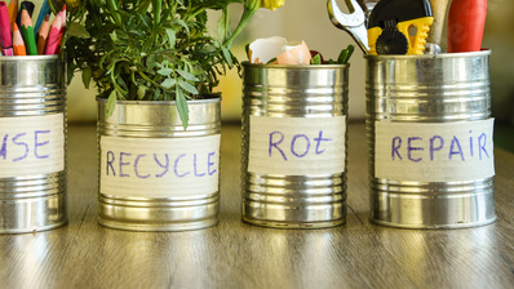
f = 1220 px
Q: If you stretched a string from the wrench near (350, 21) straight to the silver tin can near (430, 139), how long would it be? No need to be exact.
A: 4 in
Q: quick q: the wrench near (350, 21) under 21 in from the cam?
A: nope
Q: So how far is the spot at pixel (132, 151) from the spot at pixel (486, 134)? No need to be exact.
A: 9 in
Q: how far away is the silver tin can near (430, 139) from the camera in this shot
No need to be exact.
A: 30 in
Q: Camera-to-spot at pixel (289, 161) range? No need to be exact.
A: 30 in
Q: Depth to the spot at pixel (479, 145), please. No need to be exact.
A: 30 in
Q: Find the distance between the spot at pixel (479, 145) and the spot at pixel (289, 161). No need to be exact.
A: 5 in
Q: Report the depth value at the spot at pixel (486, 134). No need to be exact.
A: 30 in
